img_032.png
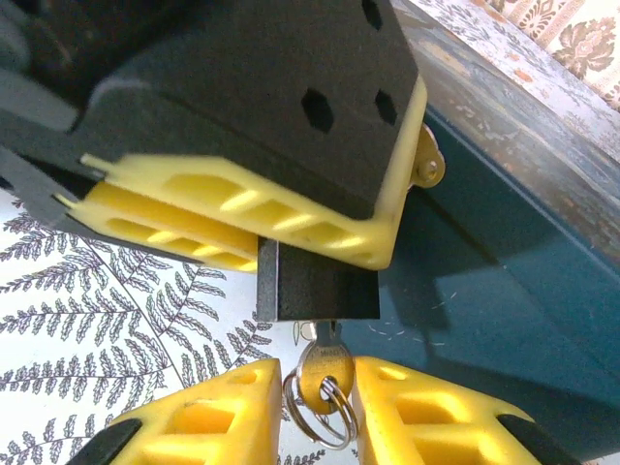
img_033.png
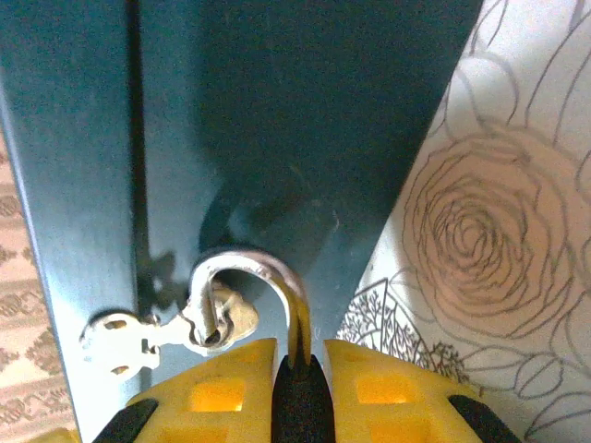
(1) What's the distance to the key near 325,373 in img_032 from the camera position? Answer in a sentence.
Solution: The camera is separated from the key near 325,373 in img_032 by 8.6 cm.
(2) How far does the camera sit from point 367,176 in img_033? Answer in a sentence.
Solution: Point 367,176 in img_033 has a depth from the camera of 8.0 cm.
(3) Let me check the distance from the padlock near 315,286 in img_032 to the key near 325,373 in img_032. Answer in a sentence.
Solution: The distance from the padlock near 315,286 in img_032 to the key near 325,373 in img_032 is 2.4 cm.
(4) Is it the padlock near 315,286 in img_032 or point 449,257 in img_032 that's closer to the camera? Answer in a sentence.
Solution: Between point 449,257 in img_032 and the padlock near 315,286 in img_032, the nearer to the camera turns out to be the padlock near 315,286 in img_032.
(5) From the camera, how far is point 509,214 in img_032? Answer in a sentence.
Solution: In camera coordinates, point 509,214 in img_032 has a depth of 8.4 cm.
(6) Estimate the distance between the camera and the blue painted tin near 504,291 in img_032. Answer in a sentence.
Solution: The z-distance from the camera to the blue painted tin near 504,291 in img_032 is 9.3 cm.
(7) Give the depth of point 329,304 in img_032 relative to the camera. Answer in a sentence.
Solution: As far as I can tell, point 329,304 in img_032 is 7.8 cm from the camera.
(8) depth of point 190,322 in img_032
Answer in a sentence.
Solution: Measured from the camera, point 190,322 in img_032 is 14.1 cm away.
